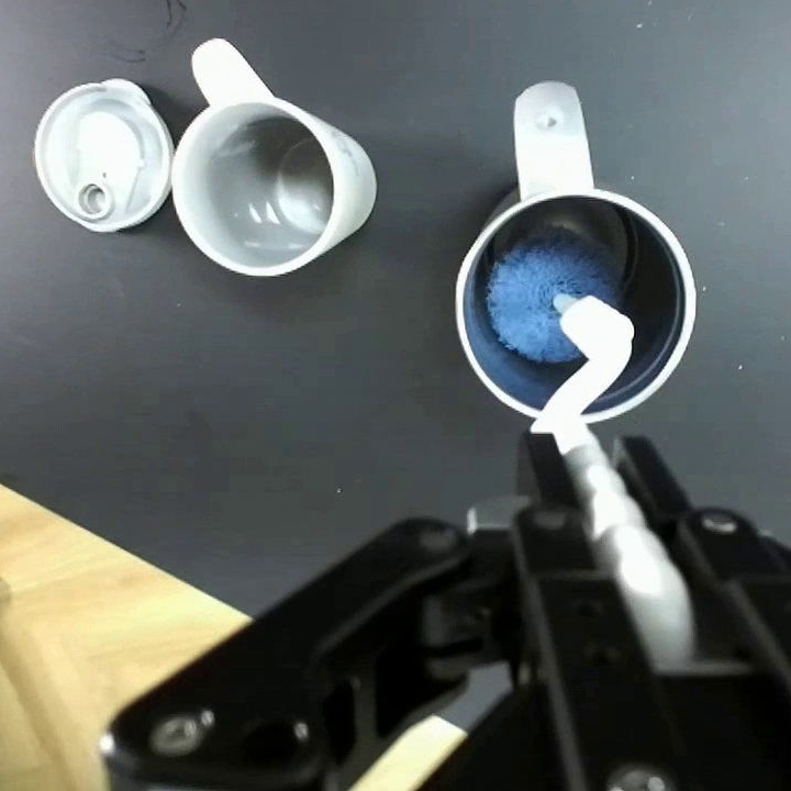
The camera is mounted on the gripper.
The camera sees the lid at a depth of 509 mm.
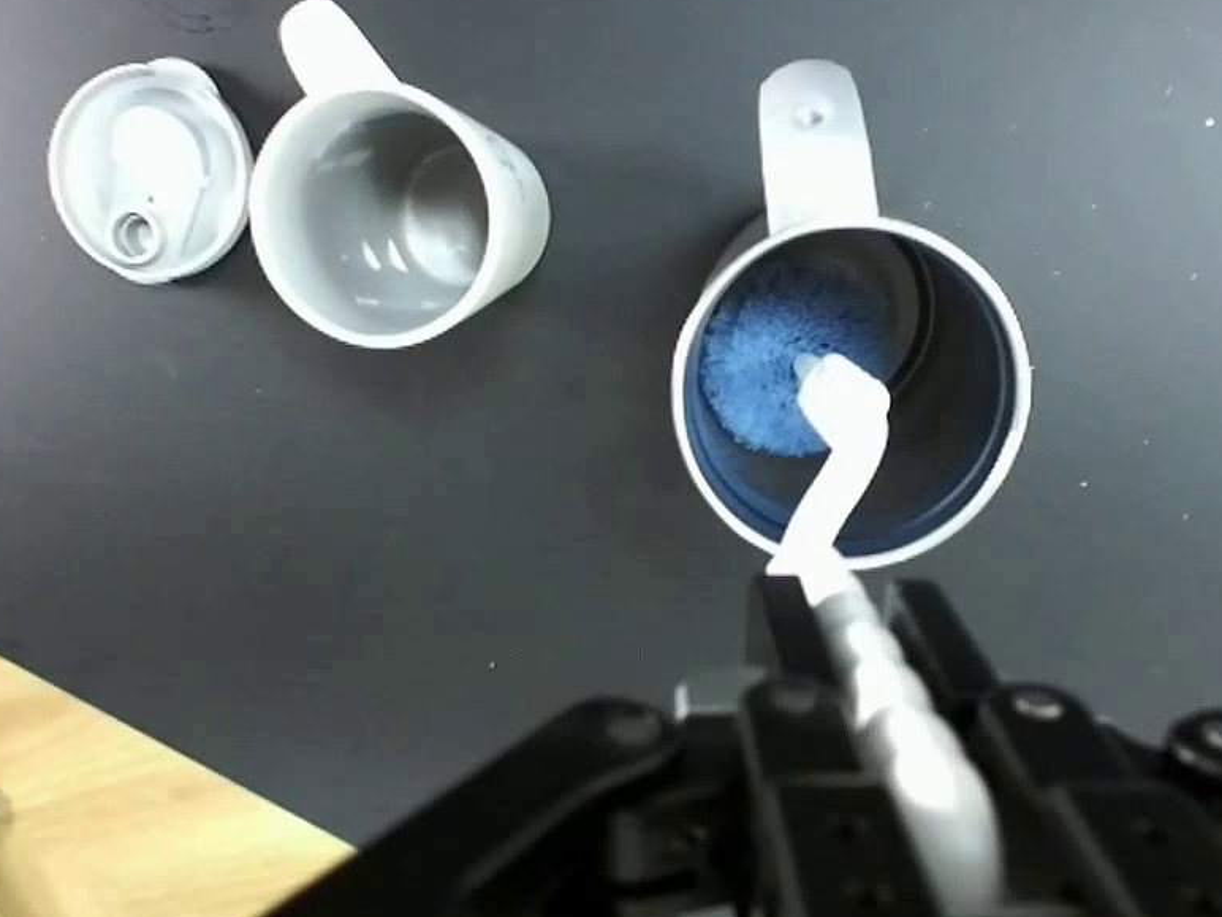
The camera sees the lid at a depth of 500 mm.
